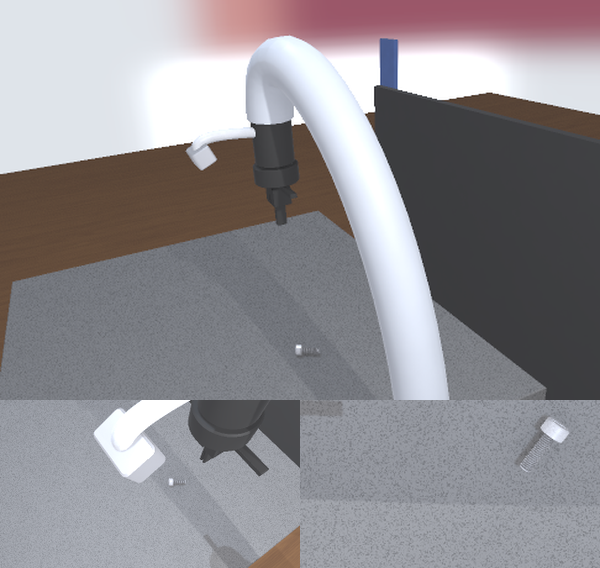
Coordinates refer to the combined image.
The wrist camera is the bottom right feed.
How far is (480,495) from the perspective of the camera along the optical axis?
469 millimetres

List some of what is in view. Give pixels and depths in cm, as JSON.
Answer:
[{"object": "bolt", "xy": [545, 442], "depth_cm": 43.8}]

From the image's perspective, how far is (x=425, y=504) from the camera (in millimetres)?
471

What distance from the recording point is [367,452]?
45.0 centimetres

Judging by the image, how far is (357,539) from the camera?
48.1 centimetres

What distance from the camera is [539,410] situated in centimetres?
44.3
